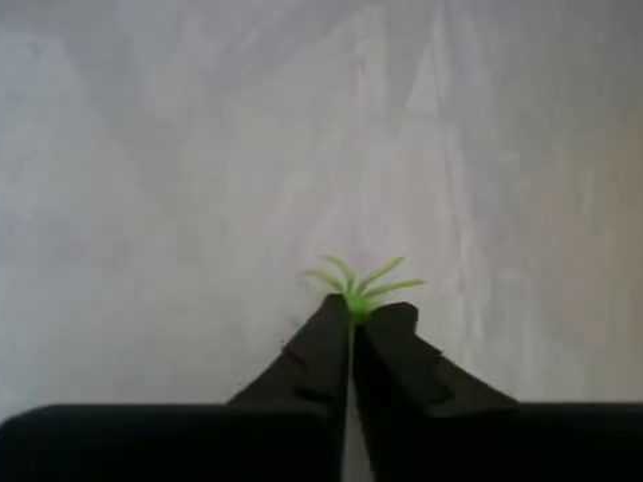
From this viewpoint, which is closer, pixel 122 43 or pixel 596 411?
pixel 596 411

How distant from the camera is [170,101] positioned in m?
0.135

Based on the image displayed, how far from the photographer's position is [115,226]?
0.116 meters

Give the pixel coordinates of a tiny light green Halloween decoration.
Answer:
(362, 288)

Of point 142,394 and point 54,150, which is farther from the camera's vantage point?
point 54,150

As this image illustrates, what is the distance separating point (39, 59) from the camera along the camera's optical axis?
0.138m

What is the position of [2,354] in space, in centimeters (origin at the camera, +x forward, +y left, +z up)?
(10.0, 7.5, -2.7)

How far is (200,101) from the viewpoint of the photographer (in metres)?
0.135

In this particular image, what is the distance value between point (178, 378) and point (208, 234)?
0.037 metres

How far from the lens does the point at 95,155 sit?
12.4cm

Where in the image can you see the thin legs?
[393, 284]

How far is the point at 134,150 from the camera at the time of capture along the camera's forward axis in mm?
126

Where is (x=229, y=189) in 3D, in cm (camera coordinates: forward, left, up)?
(12.2, 2.6, 1.5)

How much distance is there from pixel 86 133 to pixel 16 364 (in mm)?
68

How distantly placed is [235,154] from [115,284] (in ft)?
0.161

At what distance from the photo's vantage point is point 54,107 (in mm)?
131

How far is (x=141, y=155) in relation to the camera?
4.94 inches

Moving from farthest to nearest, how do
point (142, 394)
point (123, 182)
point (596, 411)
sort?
point (123, 182), point (142, 394), point (596, 411)

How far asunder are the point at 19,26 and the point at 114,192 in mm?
76
